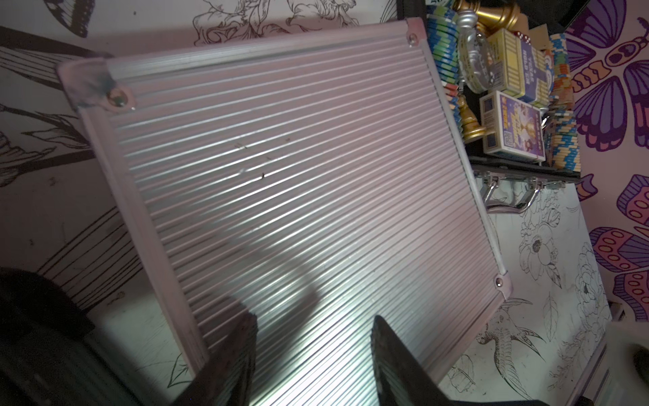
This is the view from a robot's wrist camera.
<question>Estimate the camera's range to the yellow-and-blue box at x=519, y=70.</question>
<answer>10.2 inches</answer>
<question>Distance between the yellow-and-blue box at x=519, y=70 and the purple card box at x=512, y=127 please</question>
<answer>2.8 inches</answer>
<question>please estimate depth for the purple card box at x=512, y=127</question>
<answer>9.6 inches</answer>
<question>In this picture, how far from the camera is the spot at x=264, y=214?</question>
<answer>4.2 inches</answer>
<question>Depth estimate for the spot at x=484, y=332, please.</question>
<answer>9.9 inches</answer>
